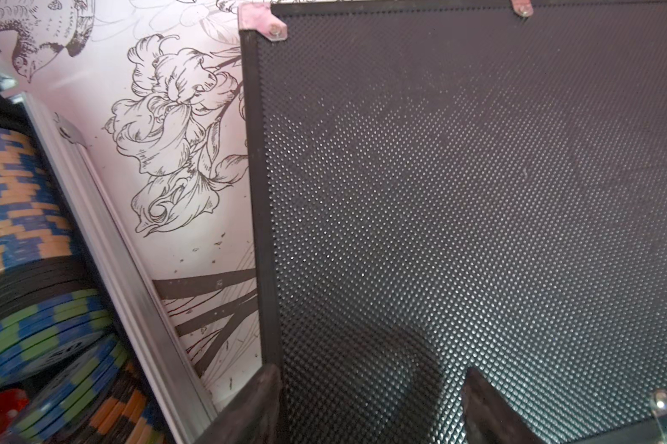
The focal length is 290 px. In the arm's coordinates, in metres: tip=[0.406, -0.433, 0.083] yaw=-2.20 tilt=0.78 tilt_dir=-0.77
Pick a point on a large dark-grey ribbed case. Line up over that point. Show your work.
Large dark-grey ribbed case: at (522, 186)
Spot straight below the gripper: (370, 379)
Error right in the picture ≈ 0.067 m
Error up in the picture ≈ 0.071 m
Picture right, in the arm's axes = (cos(yaw), sin(yaw)) = (cos(-2.20), sin(-2.20)) = (-0.589, -0.808)
Picture up, in the arm's axes = (-sin(yaw), cos(yaw)) = (0.808, -0.589)
Move = error right × picture right + error up × picture up = 0.067 × (-0.589, -0.808) + 0.071 × (0.808, -0.589) = (0.018, -0.096) m
Goal = tip + move = (0.406, -0.433) + (0.018, -0.096) = (0.424, -0.529) m
Length of the move = √(0.018² + (-0.096)²) = 0.098 m
Lined up to begin with (within 0.02 m)? 0.098 ≥ 0.02, so no
